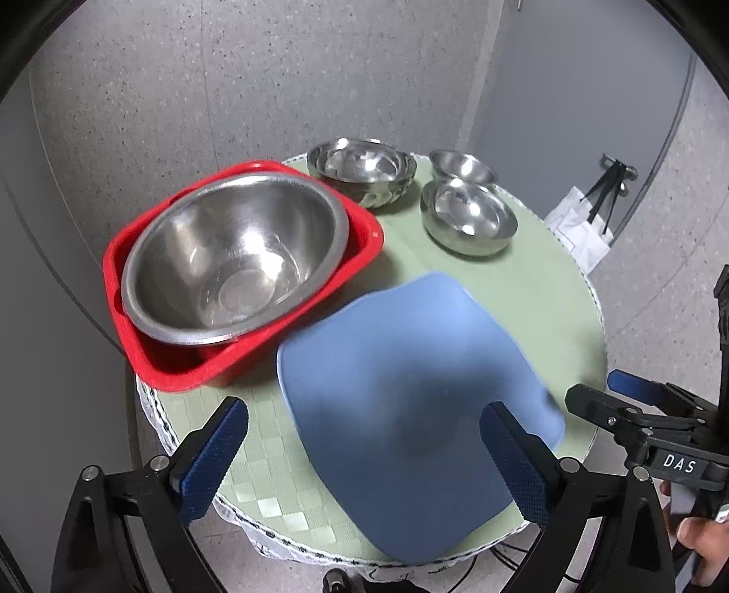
please estimate depth for the point at column 489, row 132
A rough figure will do. Tell me briefly.
Maybe 123 centimeters.

What's the as-the-crow-flies distance from the blue square plate at column 408, row 401 to the large steel bowl at column 235, row 260? A rough figure will do. Tell me briefly.
Straight line: 24 centimeters.

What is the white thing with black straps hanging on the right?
A bag

How far away does the small bowl at column 462, row 164 sit from the point where this was shot? A rough figure will do. Tell me briefly.
46 centimeters from the camera.

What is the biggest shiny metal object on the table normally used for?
It is normally used for mixing or holding food.

I want to know how far the white tote bag at column 582, row 228 is from the camera. A rough figure will do. Tell me briefly.
It's about 78 centimeters away.

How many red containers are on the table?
One

